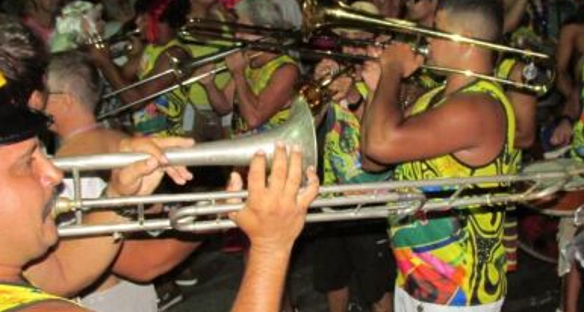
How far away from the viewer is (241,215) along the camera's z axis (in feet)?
5.49

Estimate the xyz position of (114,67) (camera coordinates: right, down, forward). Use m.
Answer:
(-1.39, -0.69, 5.55)

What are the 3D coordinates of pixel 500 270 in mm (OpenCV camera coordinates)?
(978, 537, 3228)

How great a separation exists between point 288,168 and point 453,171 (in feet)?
5.04

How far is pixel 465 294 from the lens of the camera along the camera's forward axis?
3093 mm

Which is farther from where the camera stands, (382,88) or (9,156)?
(382,88)

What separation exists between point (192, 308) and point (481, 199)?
3.56 metres

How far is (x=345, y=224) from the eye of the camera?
14.3 feet

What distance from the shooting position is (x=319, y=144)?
4262mm

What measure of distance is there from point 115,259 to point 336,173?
1825mm

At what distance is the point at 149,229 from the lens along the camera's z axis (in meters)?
1.92

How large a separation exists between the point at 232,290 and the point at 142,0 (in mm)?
2806

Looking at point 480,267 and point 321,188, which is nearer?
point 321,188

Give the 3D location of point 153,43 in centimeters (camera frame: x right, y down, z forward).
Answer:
(-114, -94, 585)

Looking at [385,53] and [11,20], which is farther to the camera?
[385,53]

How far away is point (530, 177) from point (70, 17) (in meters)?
4.20

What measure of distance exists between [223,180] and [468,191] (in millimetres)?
2068

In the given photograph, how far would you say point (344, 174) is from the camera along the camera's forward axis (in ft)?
13.3

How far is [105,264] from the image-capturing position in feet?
7.48

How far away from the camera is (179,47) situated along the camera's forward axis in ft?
18.1

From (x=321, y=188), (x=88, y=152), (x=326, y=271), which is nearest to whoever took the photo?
(x=321, y=188)

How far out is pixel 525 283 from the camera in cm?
554

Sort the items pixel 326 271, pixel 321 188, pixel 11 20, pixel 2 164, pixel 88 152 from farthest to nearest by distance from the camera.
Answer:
pixel 326 271, pixel 88 152, pixel 11 20, pixel 321 188, pixel 2 164
